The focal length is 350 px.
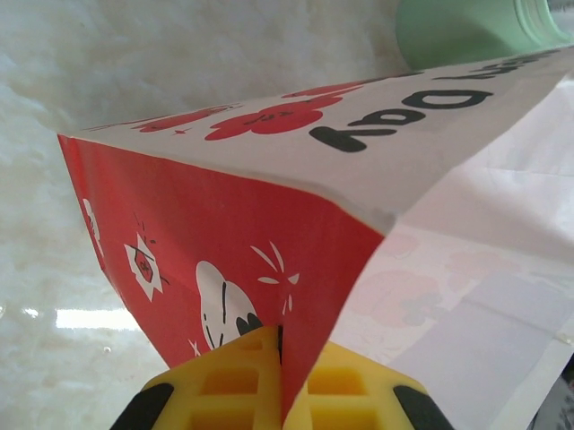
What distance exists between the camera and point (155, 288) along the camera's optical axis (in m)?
0.17

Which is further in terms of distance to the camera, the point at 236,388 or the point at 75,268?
the point at 75,268

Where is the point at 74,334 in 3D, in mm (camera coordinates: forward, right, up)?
(315, -186, -105)

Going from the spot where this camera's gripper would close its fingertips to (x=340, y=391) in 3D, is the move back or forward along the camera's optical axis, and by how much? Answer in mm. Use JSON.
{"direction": "back", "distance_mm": 21}

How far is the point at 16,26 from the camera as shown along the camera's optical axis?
261 millimetres

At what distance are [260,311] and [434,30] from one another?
38.7 centimetres

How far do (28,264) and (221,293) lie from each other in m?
0.27

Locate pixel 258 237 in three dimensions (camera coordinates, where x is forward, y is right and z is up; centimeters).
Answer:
(7.8, -0.5, -0.4)

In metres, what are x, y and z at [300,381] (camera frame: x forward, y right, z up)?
(0.063, 0.003, -0.029)

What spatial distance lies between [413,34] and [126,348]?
0.44 m

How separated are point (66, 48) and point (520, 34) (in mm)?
382

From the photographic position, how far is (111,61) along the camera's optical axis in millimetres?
291

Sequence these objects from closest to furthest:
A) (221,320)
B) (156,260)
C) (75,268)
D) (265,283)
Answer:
(265,283) < (221,320) < (156,260) < (75,268)

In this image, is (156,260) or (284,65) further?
(284,65)

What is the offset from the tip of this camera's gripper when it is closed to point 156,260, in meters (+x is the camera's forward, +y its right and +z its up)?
(0.057, -0.054, 0.016)

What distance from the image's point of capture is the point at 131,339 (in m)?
0.34

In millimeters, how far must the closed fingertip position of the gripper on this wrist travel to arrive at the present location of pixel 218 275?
28

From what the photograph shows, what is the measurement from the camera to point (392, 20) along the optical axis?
401 millimetres

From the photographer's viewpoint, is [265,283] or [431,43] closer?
[265,283]

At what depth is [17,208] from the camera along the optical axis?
281mm

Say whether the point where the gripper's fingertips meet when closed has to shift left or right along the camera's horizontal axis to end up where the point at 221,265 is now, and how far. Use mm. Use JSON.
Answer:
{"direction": "left", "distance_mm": 18}

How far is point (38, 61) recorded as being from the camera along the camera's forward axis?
27.0 centimetres

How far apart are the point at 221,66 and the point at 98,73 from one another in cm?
10.6

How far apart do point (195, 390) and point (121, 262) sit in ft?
0.54

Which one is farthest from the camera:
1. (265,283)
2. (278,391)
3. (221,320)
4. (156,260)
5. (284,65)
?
(284,65)

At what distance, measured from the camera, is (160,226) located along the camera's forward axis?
0.427ft

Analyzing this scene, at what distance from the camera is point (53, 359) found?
311 mm
